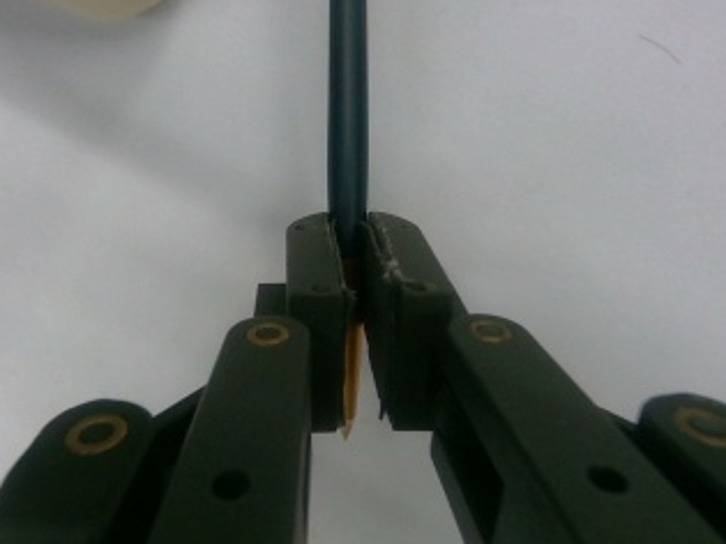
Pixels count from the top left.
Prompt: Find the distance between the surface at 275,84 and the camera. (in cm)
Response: 11.9 cm or so.

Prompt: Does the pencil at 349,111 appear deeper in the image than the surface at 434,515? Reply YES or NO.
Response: NO

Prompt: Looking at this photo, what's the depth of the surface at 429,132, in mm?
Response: Looks like 120 mm.

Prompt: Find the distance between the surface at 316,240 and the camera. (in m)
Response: 0.088 m from the camera.

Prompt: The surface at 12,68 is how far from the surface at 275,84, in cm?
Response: It's about 6.9 cm.

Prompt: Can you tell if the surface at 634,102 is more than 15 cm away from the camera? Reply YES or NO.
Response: NO

